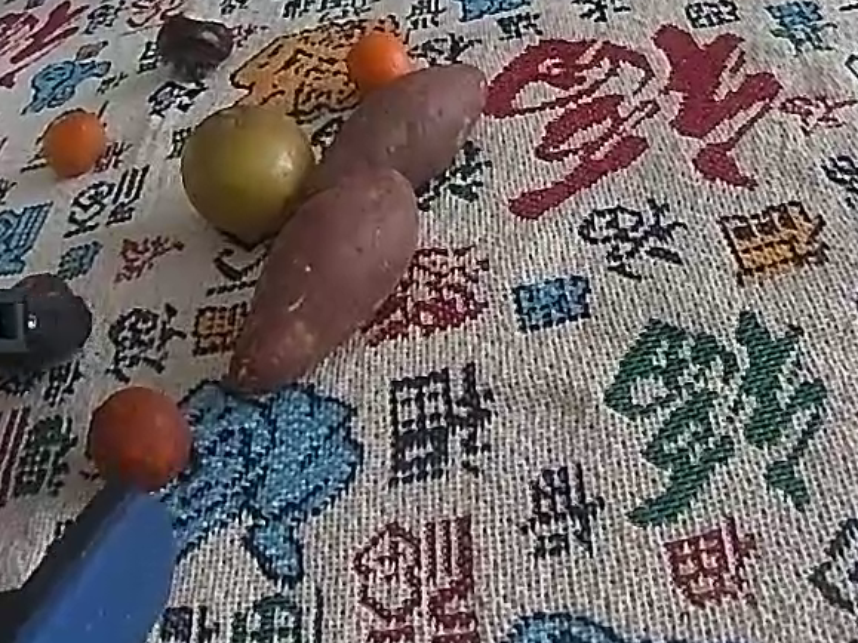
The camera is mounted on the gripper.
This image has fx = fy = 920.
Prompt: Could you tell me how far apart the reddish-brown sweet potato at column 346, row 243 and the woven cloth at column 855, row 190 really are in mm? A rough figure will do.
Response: approx. 174 millimetres

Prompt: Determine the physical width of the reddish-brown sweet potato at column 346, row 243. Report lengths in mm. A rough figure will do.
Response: approx. 38 millimetres

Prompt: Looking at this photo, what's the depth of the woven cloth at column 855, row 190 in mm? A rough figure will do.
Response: approx. 308 millimetres

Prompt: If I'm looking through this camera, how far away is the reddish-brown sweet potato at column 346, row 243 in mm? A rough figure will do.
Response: approx. 279 millimetres

